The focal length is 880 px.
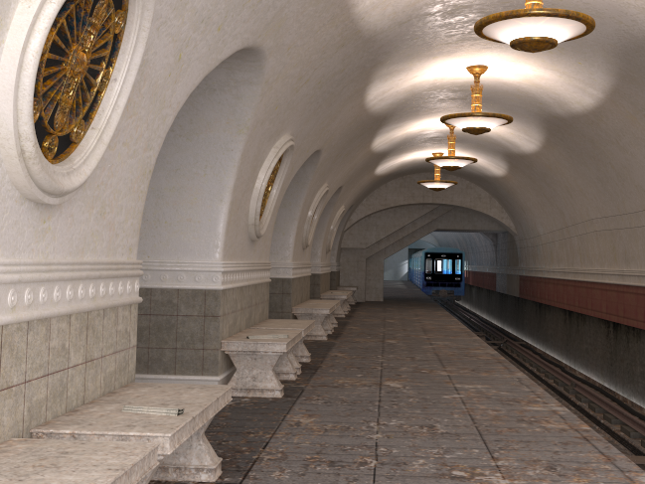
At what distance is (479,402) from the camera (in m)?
8.10

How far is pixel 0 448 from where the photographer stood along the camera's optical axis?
11.4 feet

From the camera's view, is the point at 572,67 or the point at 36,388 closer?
the point at 36,388

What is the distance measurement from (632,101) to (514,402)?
481 cm

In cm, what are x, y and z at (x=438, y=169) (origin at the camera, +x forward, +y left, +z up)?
(2170, -289, 180)

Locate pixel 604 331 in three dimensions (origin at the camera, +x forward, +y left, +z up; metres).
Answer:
(16.76, -5.39, -1.71)

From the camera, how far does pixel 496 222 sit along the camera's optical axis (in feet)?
89.0

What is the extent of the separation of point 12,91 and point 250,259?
668 cm

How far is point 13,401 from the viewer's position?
3681 mm

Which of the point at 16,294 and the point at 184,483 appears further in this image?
the point at 184,483

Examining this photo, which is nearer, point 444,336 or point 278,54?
point 278,54

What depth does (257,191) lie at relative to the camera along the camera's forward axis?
30.1 feet

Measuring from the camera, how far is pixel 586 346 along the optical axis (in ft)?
59.9

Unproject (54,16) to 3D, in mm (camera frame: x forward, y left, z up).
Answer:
(3259, 992, 836)

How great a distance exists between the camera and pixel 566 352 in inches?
799

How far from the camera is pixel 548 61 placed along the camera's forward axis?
1121cm

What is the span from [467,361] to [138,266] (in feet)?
22.8

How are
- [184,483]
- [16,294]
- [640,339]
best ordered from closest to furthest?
[16,294]
[184,483]
[640,339]

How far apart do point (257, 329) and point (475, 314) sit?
105 ft

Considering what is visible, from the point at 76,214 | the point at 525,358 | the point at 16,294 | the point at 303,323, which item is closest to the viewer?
the point at 16,294

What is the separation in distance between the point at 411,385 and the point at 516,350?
1453cm

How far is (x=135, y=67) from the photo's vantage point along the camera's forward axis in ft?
14.1

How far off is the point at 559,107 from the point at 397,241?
50.9ft
